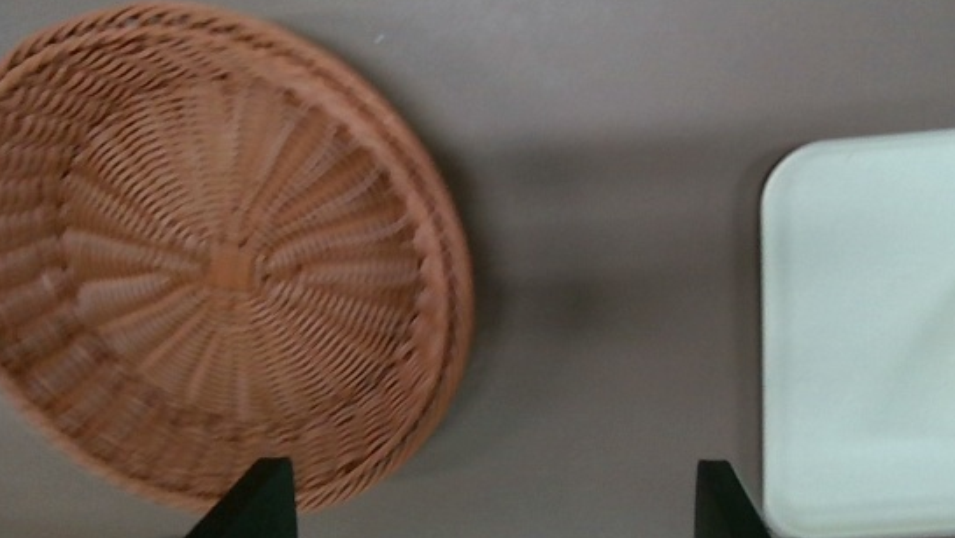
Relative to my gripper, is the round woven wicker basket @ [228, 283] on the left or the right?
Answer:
left
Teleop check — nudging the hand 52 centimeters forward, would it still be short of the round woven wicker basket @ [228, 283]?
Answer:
No.
